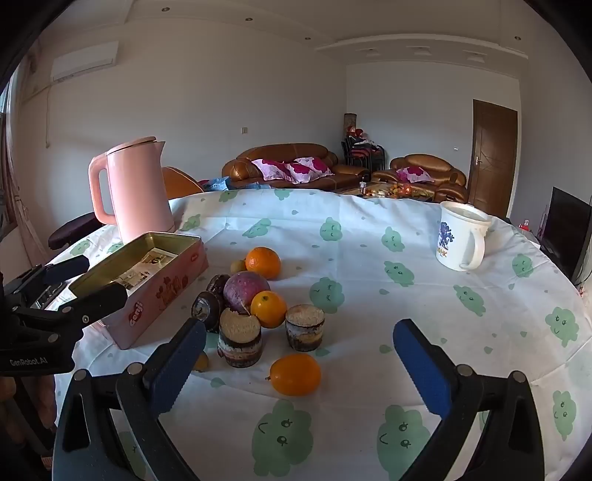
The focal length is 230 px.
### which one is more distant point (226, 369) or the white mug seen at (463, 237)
The white mug seen at (463, 237), it's more distant.

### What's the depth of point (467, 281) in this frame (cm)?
Estimated at 28.5 cm.

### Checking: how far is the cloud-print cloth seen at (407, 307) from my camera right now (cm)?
Estimated at 24.7 cm.

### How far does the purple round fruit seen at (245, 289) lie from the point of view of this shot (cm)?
Its depth is about 22.3 cm.

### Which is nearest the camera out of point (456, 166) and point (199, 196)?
That's point (199, 196).

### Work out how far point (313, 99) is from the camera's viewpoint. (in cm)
It's roughly 329.6 cm from the lens.

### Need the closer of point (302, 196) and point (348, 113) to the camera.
Point (302, 196) is closer.

